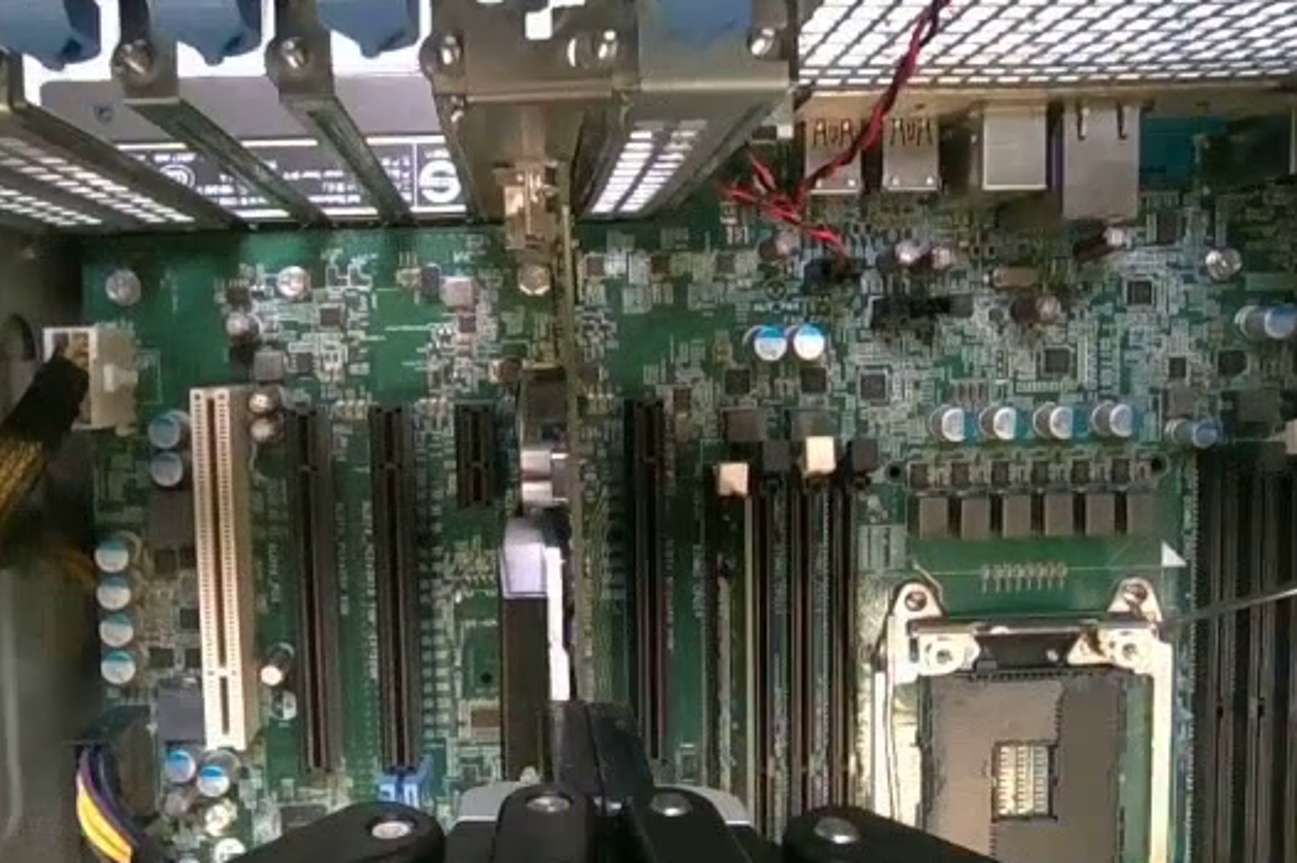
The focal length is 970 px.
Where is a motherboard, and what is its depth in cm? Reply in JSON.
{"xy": [886, 457], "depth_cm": 24.0}
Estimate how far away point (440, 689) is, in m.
0.243
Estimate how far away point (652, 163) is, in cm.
17.0
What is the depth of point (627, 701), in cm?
24.2
